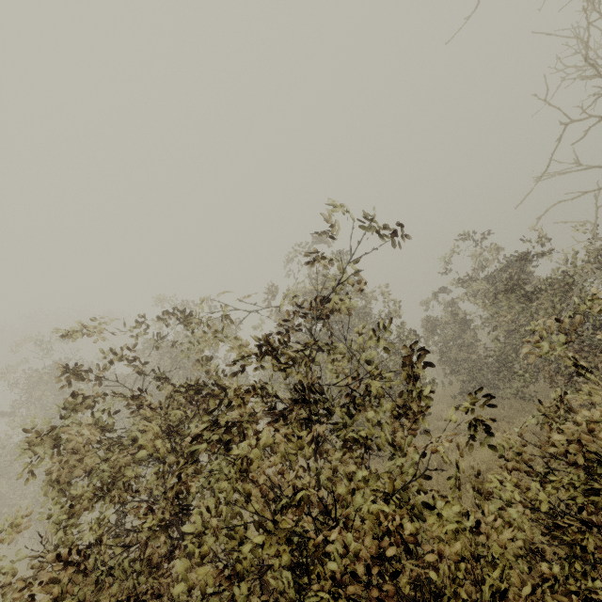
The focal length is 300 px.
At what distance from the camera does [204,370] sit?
3.76 m

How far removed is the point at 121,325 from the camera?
3316 cm

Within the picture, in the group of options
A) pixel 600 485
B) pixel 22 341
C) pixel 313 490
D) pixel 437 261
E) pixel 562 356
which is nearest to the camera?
pixel 313 490

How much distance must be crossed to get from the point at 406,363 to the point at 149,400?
2.24 metres

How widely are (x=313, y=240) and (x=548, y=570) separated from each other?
9.67 meters

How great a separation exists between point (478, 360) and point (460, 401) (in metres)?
1.57

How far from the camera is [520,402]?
891cm

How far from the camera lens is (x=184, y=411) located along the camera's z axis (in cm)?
321

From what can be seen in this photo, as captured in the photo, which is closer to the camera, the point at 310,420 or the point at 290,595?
the point at 290,595

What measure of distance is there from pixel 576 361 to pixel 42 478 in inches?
563

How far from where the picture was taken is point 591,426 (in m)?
1.66

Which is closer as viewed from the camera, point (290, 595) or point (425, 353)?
point (290, 595)

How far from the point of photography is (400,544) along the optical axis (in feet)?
4.51

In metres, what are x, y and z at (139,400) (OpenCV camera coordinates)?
(-1.50, 0.93, 2.81)

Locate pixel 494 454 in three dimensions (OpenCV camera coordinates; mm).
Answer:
(4543, 3614, 7074)

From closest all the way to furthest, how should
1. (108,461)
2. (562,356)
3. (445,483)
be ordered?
(562,356) → (108,461) → (445,483)

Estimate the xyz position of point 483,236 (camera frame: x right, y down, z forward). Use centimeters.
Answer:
(502, -177, 826)

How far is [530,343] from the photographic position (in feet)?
27.8

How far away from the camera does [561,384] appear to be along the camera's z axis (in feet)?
19.3

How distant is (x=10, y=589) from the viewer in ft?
6.70

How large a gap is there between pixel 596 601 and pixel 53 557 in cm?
295

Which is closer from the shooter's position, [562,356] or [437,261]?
[562,356]

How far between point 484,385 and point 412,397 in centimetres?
995
